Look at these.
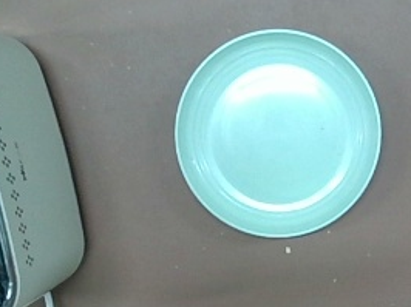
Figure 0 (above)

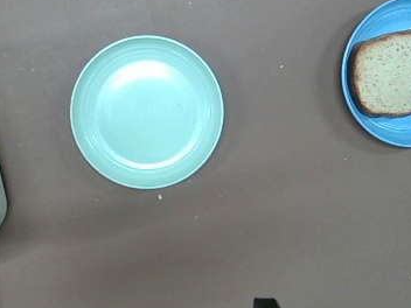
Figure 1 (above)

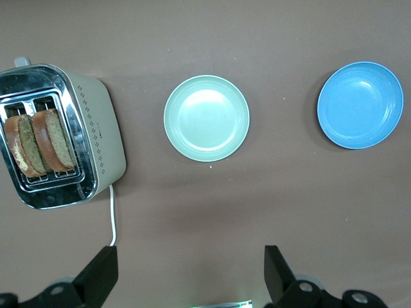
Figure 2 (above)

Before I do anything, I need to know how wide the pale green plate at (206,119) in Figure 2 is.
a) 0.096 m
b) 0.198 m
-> b) 0.198 m
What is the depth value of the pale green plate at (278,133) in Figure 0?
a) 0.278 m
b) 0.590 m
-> b) 0.590 m
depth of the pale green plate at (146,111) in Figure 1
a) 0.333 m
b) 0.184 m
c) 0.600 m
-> c) 0.600 m
